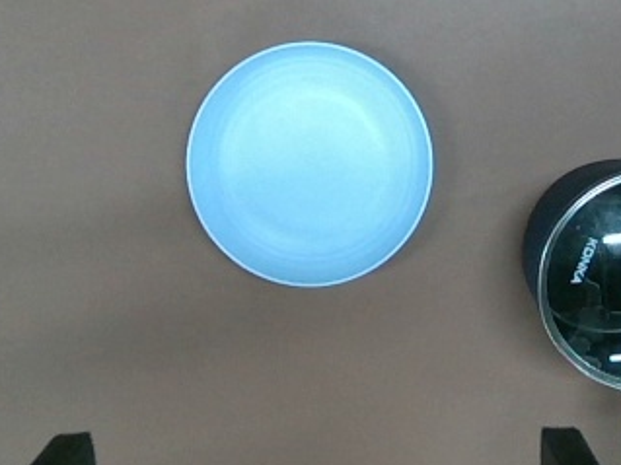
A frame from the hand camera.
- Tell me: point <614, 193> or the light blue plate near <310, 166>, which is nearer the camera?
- Point <614, 193> sits closer.
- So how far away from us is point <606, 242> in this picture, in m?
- 0.531m, roughly.
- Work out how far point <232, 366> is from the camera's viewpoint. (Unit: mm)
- Estimated at 676mm.
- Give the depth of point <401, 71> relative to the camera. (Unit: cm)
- Somewhere near 60.9cm.
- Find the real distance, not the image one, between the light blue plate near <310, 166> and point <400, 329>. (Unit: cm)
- roughly 16.3cm
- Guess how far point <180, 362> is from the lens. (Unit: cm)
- 67.9cm or so.
